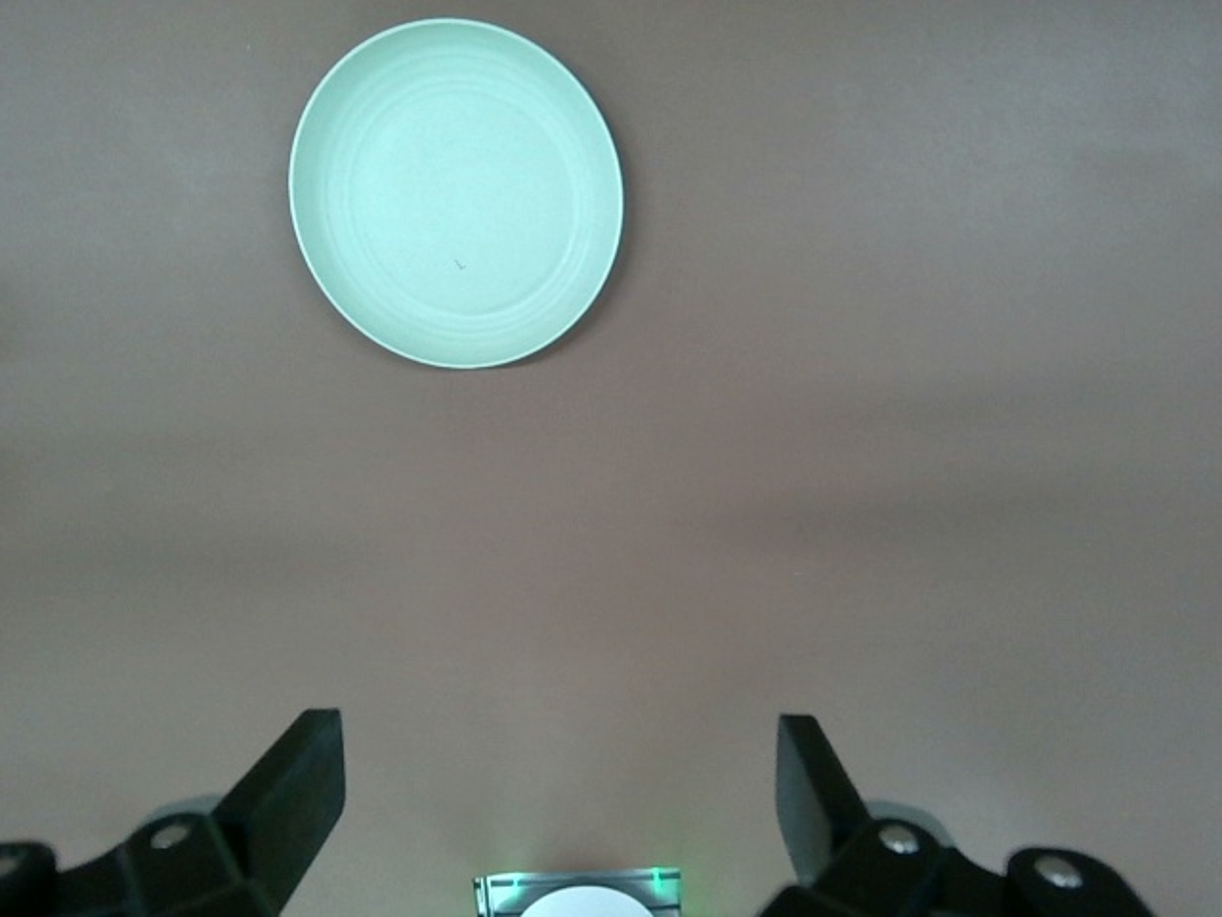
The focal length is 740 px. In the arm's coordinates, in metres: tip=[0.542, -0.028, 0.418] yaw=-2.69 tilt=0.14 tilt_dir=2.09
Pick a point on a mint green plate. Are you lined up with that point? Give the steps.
Mint green plate: pixel (455, 182)
Going straight down, the gripper lands at: (589, 401)
Offset right in the picture ~ -0.090 m
Offset up in the picture ~ 0.159 m
Picture right, in the arm's axes = (cos(yaw), sin(yaw)) = (cos(-2.69), sin(-2.69)) = (-0.900, -0.436)
Picture up, in the arm's axes = (-sin(yaw), cos(yaw)) = (0.436, -0.900)
Move = offset right * picture right + offset up * picture up = -0.090 * (-0.900, -0.436) + 0.159 * (0.436, -0.900) = (0.150, -0.104) m
Target = tip + move = (0.542, -0.028) + (0.150, -0.104) = (0.692, -0.132) m
Length of the move = sqrt(0.150**2 + (-0.104)**2) = 0.183 m
Lined up (within 0.02 m)? 0.183 >= 0.02, so no
